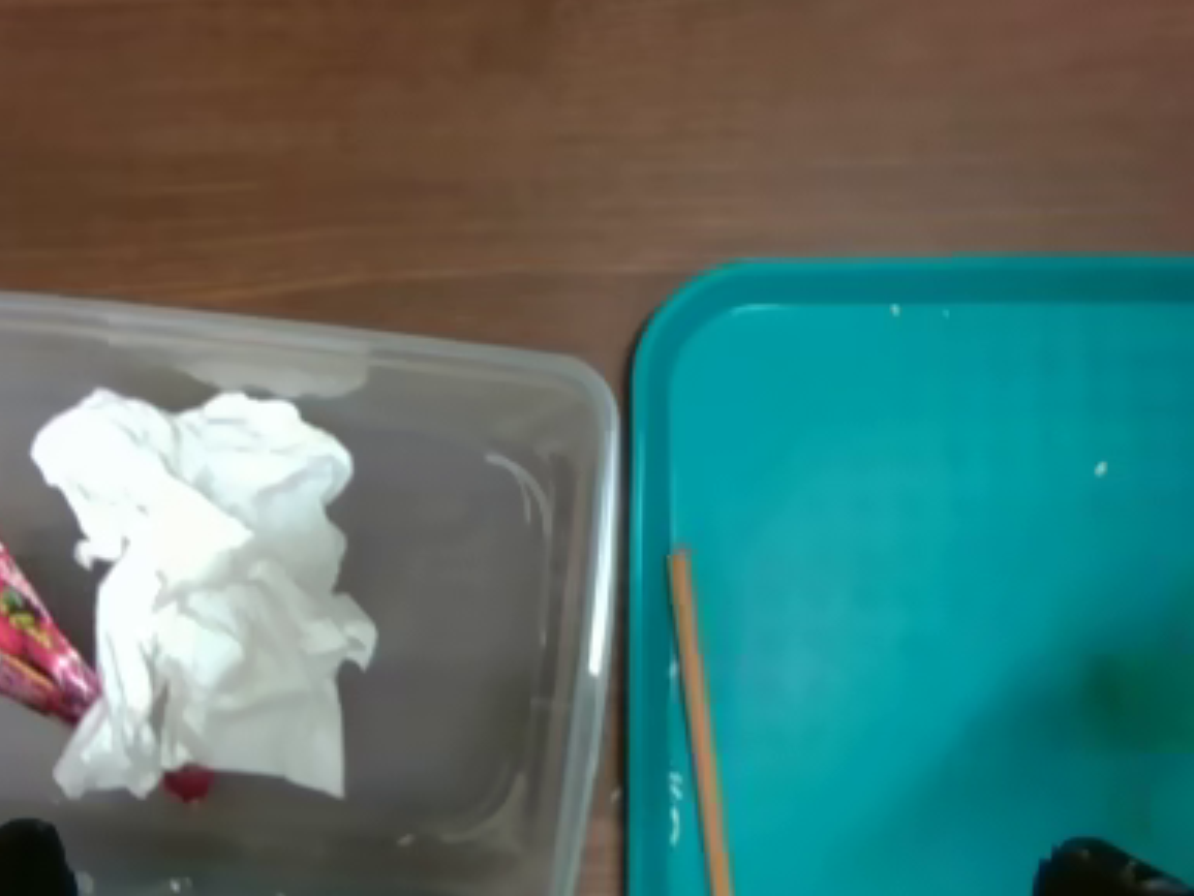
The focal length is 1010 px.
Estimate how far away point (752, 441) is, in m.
0.390
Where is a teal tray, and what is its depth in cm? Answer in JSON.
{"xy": [1006, 469], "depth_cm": 38.5}
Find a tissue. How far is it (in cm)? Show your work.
Pixel: (200, 488)
Opposite edges: (203, 407), (203, 764)
Size in the image = 764 - 407 = 357 px
True size: about 12.5 cm
Distance from the camera = focal length * true size / size in the image = 1010 * 12.5 / 357 = 35.4 cm
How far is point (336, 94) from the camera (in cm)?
41.4
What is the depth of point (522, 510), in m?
0.390
